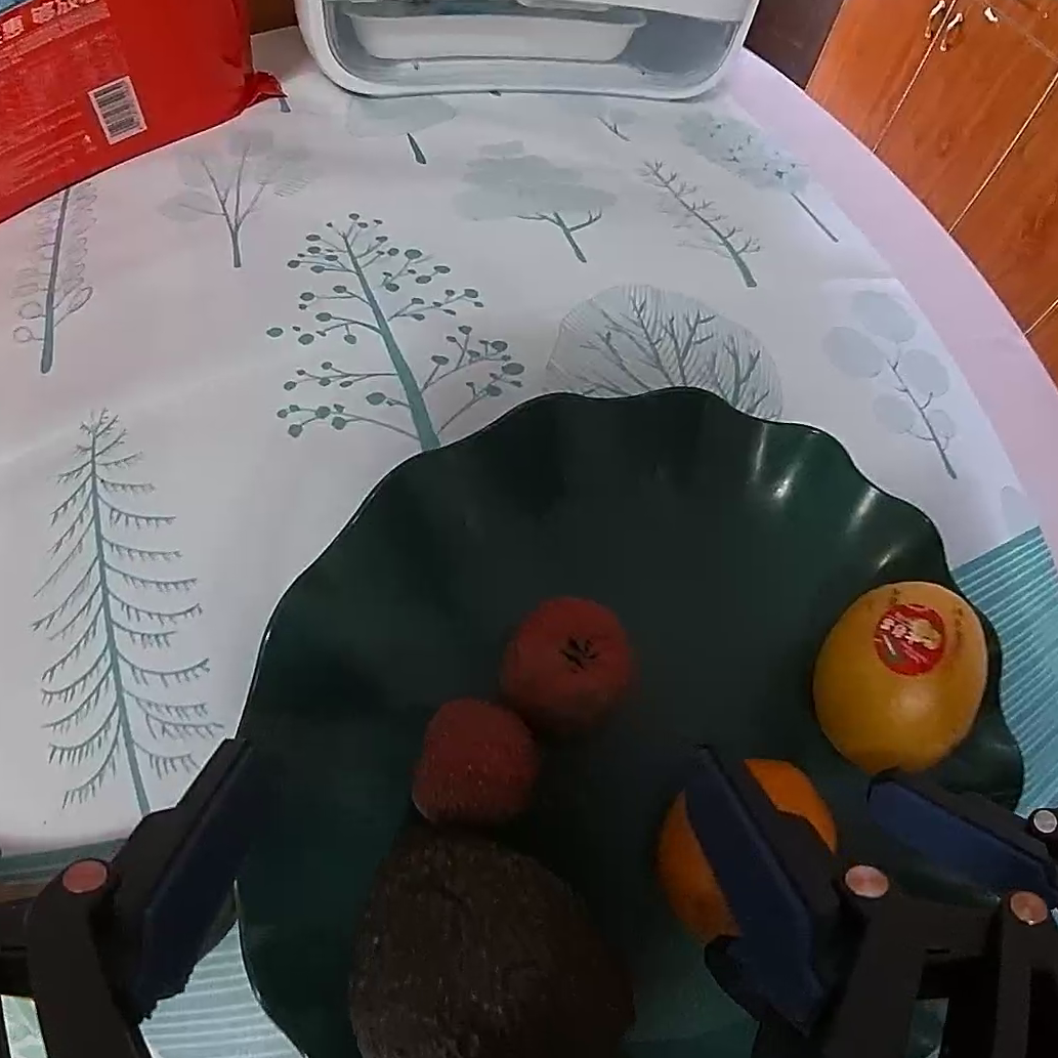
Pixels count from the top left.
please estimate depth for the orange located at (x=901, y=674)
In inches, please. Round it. About 5in from the camera.
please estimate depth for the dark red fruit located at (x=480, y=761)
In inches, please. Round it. About 5in from the camera.
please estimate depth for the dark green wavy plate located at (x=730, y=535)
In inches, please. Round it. About 7in from the camera.
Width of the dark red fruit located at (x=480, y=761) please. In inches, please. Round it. Approximately 1in.
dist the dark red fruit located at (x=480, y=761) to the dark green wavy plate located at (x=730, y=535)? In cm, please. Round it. It comes to 10cm.
